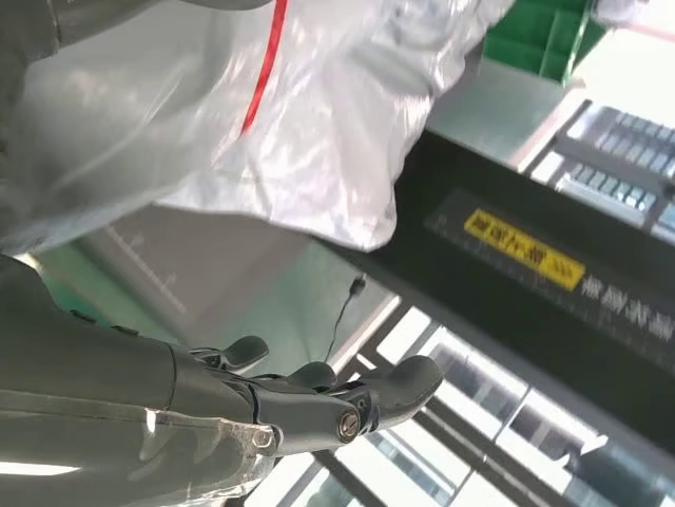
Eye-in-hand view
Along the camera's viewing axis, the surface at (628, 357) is 0.25 m out.
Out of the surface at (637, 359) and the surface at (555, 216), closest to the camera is the surface at (637, 359).
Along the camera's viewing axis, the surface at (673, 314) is 0.26 m out.
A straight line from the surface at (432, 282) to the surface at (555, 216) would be 0.09 m long.
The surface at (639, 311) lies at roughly 0.26 m from the camera.
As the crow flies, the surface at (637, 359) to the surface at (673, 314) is 0.04 m.
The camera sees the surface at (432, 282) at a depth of 0.29 m.
